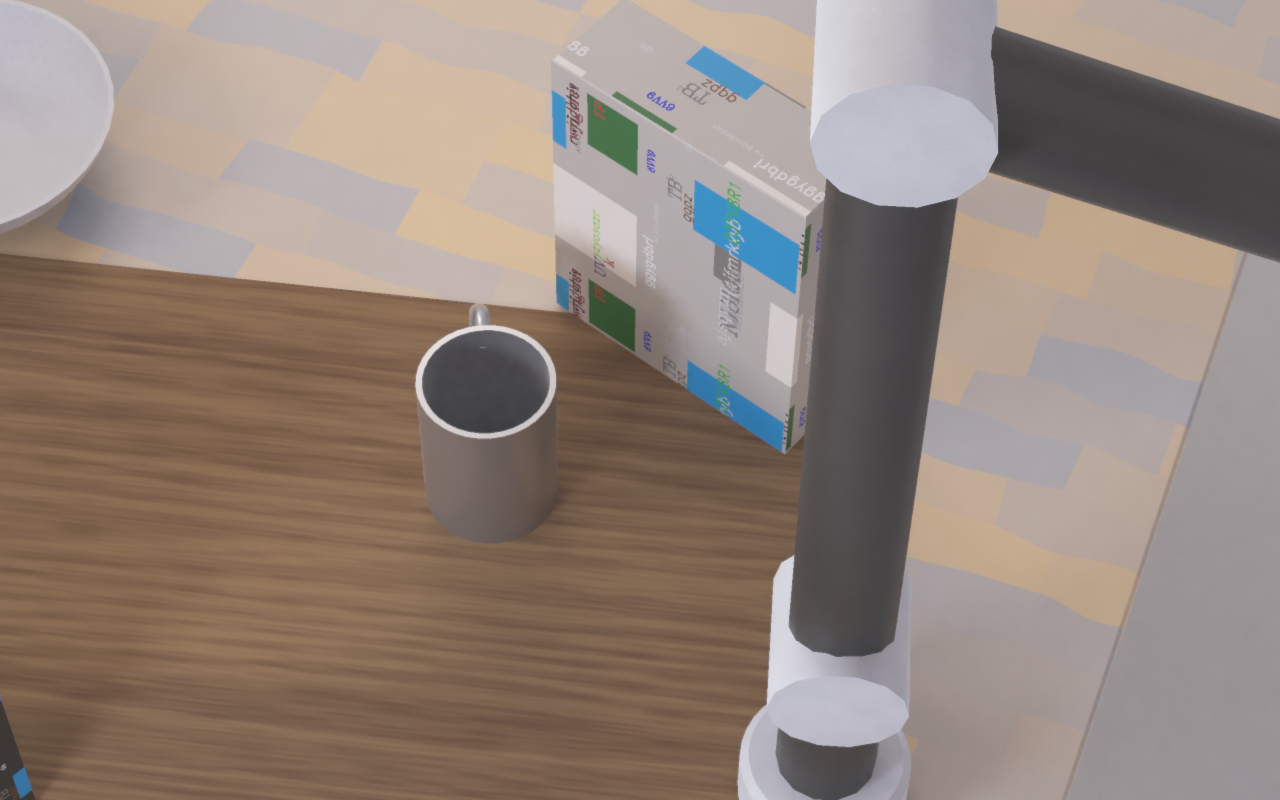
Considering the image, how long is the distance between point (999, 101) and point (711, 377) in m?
0.55

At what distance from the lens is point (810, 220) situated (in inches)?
52.04

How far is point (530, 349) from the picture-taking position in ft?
4.60

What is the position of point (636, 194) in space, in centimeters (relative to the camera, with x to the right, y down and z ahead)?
(-0.2, -10.1, 140.1)

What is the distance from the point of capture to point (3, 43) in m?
1.60

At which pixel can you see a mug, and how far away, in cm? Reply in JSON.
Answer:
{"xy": [488, 398], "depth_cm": 144.8}

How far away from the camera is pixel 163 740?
1370 millimetres

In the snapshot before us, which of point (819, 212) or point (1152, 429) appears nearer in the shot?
point (819, 212)

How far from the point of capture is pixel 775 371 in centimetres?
142.3

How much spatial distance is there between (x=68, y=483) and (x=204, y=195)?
20.1 cm

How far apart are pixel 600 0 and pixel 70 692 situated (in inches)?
20.95

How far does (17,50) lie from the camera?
160.2 cm

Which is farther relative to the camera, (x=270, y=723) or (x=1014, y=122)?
(x=270, y=723)

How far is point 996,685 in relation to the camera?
4.572 feet

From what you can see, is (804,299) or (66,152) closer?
(804,299)

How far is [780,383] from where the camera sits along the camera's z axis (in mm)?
1428

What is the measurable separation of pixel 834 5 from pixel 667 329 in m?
0.53

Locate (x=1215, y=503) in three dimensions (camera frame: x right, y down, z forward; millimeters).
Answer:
(456, 82, 2249)
